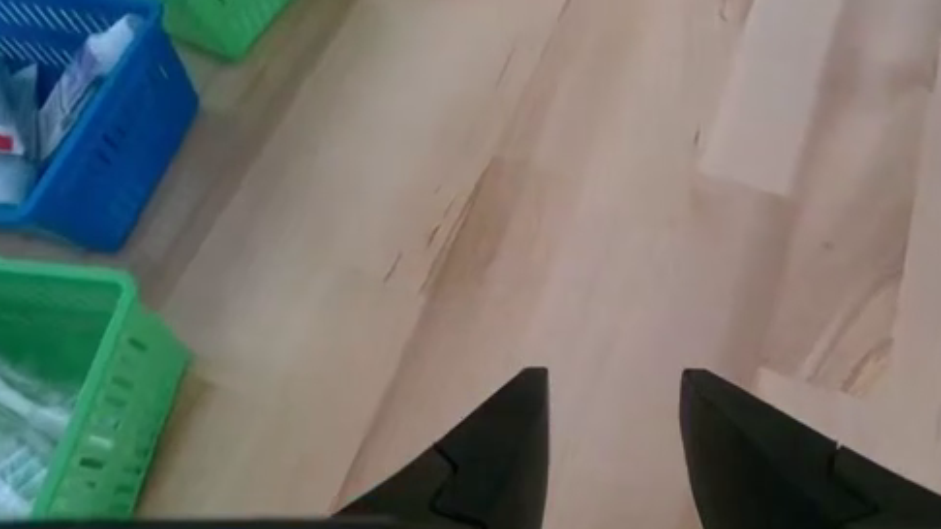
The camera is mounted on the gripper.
If the frame stays fixed, which way must the picture move to put the green bin @ (59, 316) in the centre, left or right?
A: left
B: right
Answer: B
If we cropped this photo down to only its left half, would the part of the green bin @ (59, 316) still be in it?
A: no
B: yes
Answer: B
